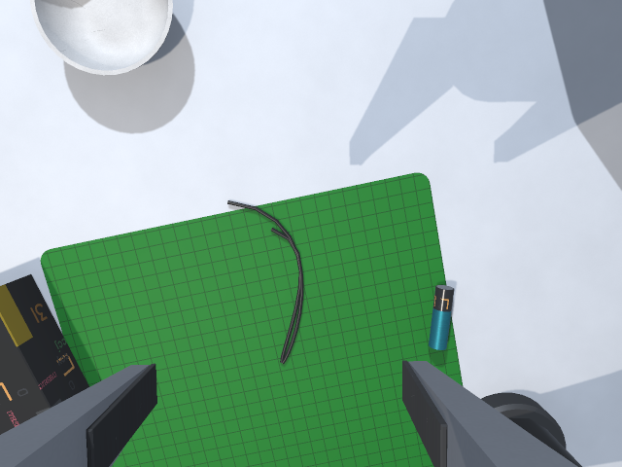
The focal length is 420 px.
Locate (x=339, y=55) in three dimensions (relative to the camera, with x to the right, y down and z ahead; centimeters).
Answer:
(2.1, -13.2, 31.5)

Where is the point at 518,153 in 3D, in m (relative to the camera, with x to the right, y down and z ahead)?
(0.162, -0.062, 0.329)

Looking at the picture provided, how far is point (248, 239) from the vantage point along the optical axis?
1.096ft

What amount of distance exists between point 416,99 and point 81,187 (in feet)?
0.871

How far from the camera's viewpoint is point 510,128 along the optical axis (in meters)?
0.326

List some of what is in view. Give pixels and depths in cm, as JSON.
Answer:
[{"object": "bowl", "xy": [103, 31], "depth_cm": 30.5}, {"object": "battery", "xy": [441, 317], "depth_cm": 33.3}]

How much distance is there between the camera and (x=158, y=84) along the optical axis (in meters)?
0.315

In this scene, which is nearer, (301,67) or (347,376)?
(301,67)

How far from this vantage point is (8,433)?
0.276 ft

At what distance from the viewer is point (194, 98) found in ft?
1.041

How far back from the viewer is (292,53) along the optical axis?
1.031 feet

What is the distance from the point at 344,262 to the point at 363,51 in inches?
6.34

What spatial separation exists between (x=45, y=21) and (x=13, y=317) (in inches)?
8.10

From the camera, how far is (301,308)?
341 mm

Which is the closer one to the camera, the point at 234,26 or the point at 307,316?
the point at 234,26

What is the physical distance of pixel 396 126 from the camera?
324mm

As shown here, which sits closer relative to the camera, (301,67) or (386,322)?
(301,67)

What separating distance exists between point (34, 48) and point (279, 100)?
183 millimetres
